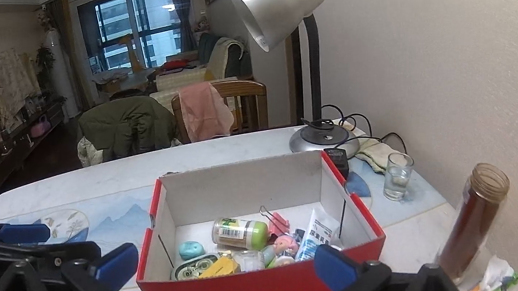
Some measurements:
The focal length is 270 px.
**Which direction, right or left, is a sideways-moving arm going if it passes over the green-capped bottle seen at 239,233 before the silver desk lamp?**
Right.

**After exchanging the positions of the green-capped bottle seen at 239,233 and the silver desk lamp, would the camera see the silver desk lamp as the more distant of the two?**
No.

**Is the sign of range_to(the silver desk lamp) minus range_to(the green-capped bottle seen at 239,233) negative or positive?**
Positive.

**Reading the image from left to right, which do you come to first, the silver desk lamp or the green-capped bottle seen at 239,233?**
The green-capped bottle.

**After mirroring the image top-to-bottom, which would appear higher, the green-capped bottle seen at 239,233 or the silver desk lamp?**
The green-capped bottle.

